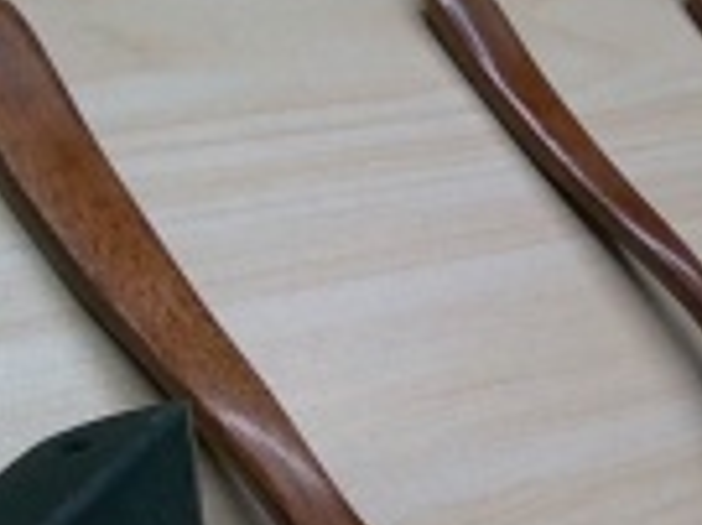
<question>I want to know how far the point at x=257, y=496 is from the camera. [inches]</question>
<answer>5.9 in from the camera.</answer>
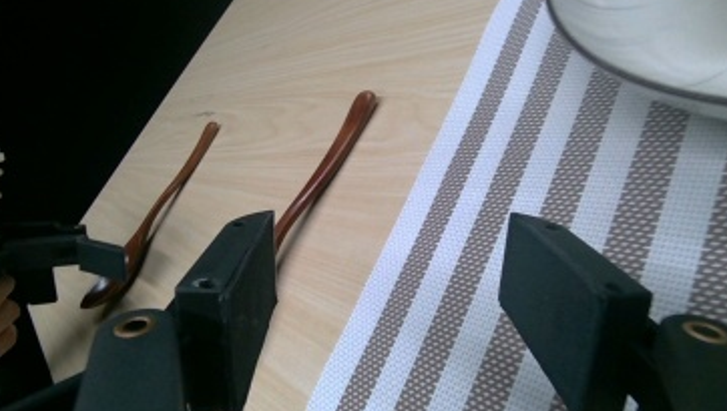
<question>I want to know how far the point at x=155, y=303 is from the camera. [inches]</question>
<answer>11.3 in from the camera.</answer>
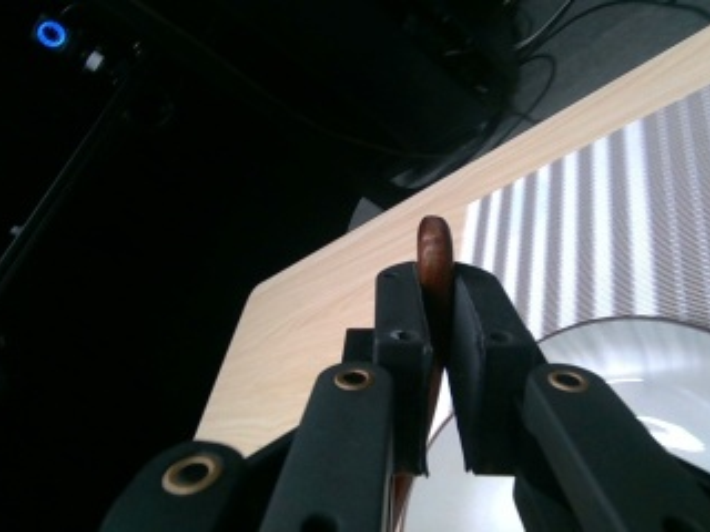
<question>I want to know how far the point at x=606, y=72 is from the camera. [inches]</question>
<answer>51.8 in from the camera.</answer>
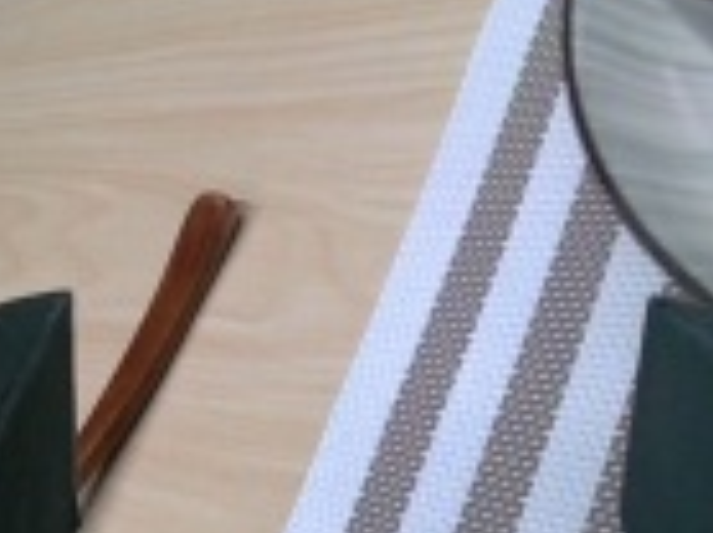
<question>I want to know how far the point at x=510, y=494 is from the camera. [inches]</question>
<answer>7.3 in from the camera.</answer>
